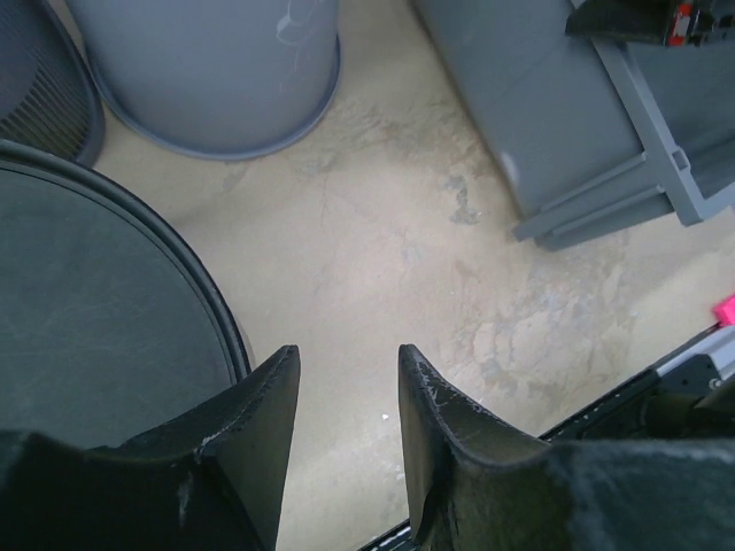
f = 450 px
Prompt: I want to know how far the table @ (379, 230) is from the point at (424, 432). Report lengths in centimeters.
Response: approx. 39.1 cm

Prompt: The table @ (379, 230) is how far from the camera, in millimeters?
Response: approx. 466 mm

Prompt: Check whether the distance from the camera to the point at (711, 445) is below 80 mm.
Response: yes

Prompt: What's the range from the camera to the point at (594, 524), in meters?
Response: approx. 0.030 m

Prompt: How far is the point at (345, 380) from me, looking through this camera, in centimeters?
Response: approx. 43.6 cm

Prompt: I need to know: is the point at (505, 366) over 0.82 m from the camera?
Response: no

